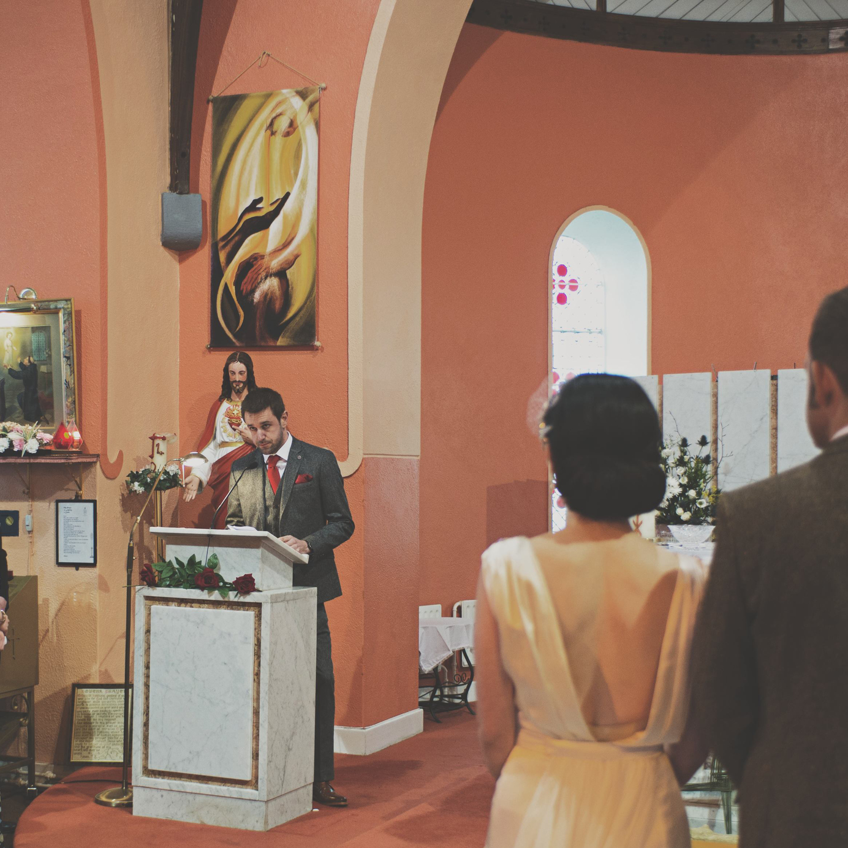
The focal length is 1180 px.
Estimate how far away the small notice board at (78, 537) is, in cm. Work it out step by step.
Edges: (75, 498), (76, 567)
Physical size: about 37.5 cm
Size in the image = sqrt((76 - 75)^2 + (567 - 498)^2) = 69 px
Distance from the camera = focal length * physical size / size in the image = 1180 * 37.5 / 69 = 641.3 cm
